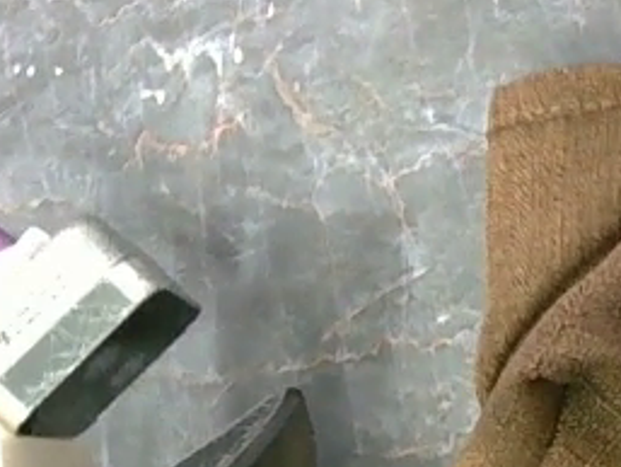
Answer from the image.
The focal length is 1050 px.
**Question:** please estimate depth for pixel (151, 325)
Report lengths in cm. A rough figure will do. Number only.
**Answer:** 24

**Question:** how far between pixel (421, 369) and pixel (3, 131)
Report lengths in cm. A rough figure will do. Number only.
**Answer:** 18

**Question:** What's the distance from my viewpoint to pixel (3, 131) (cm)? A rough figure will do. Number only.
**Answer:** 36

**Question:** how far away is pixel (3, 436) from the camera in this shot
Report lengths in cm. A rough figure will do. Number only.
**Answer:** 21

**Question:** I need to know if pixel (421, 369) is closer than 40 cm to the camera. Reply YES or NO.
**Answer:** YES

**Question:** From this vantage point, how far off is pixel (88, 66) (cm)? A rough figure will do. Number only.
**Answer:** 34

